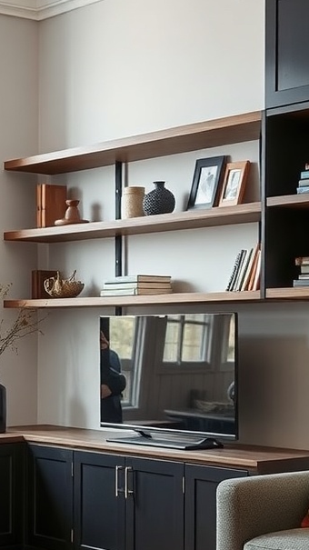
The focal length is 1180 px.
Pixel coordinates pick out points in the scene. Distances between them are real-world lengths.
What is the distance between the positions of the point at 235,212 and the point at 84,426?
74.6 inches

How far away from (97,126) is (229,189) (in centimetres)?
128

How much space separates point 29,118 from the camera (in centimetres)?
687

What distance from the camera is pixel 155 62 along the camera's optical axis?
238 inches

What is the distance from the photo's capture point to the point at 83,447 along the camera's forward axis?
571 cm

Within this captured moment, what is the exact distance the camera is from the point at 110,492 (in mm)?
5535

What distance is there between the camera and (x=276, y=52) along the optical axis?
4881mm

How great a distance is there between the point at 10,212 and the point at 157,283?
138 cm

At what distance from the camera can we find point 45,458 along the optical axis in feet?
19.6

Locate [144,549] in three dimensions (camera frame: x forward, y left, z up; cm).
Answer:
(531, 4, -125)

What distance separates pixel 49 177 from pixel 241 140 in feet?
5.57

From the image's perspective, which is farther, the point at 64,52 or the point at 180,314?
the point at 64,52

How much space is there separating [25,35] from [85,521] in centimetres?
287

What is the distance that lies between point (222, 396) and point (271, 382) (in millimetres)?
260

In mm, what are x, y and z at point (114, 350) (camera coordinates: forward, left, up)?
(5868, 197, -377)

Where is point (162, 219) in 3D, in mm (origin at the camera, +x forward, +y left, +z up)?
(5543, -36, 260)

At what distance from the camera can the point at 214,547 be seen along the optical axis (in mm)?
4927

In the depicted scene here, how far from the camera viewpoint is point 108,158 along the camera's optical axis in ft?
20.1

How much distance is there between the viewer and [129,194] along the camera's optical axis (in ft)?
19.3

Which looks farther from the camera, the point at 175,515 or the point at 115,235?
the point at 115,235
